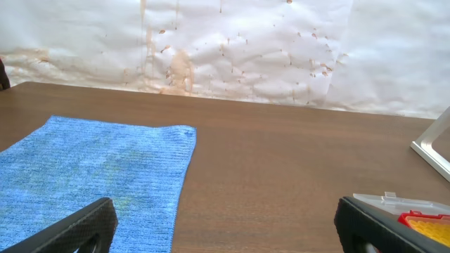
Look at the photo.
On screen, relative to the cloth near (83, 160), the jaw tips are lower.
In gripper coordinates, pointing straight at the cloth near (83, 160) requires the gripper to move down.
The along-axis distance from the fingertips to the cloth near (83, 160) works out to 213 mm.
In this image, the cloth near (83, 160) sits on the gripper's left.
